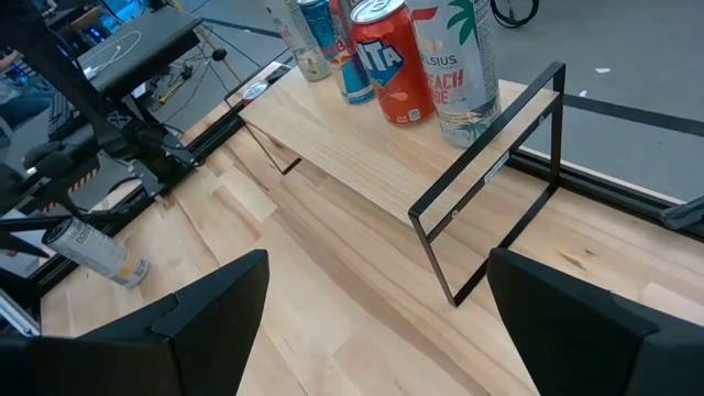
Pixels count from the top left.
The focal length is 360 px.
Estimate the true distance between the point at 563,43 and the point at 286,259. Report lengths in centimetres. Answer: 200.5
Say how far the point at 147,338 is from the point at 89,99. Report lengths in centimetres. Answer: 76.4
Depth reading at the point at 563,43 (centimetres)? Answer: 184.6
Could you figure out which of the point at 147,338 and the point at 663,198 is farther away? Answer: point at 663,198
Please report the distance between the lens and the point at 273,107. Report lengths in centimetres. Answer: 53.7
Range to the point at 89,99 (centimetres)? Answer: 64.5
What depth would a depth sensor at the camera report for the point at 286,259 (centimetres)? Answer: 53.9
